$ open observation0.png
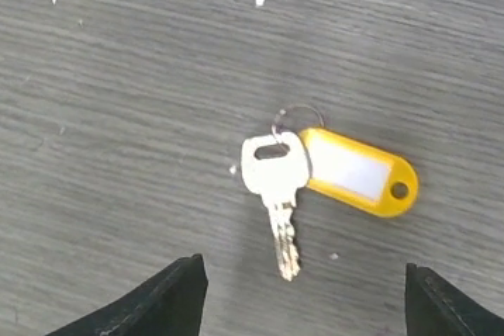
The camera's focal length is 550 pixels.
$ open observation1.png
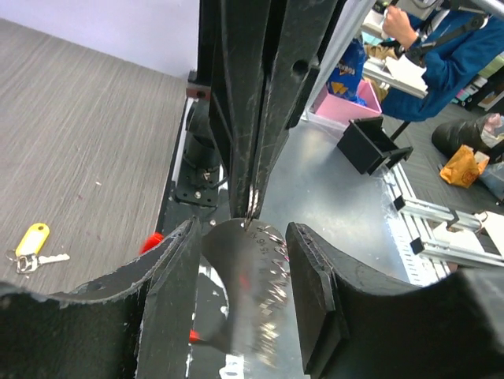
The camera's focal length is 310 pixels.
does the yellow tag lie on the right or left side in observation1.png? left
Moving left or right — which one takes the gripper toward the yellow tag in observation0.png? right
